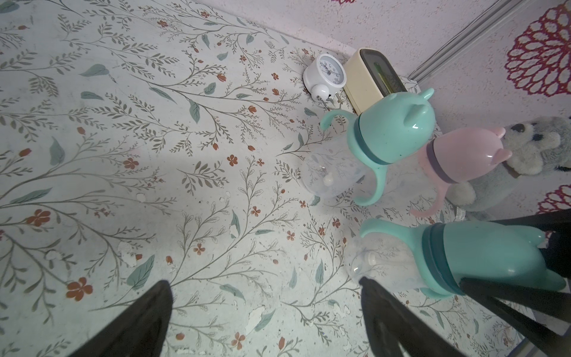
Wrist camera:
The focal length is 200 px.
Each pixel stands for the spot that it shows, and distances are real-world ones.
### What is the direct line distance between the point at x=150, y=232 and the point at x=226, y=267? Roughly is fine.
9 cm

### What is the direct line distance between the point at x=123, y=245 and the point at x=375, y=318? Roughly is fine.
23 cm

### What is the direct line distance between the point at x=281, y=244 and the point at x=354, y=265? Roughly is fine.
12 cm

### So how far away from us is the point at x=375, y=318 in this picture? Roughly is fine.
8 cm

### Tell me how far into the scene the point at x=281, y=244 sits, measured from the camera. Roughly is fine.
27 cm

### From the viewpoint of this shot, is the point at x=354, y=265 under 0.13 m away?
No

